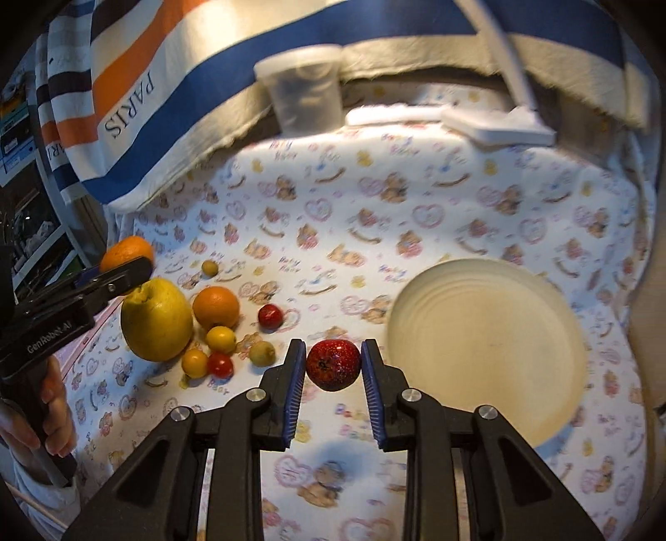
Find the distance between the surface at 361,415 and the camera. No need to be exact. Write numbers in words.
seven inches
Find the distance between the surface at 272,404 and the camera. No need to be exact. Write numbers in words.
three inches
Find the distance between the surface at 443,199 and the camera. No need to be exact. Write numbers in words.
ten inches
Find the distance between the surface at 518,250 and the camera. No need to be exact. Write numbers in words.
ten inches
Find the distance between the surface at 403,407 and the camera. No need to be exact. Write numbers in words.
three inches
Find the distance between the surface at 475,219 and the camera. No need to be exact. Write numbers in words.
ten inches
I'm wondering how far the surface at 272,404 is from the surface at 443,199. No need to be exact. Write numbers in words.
ten inches
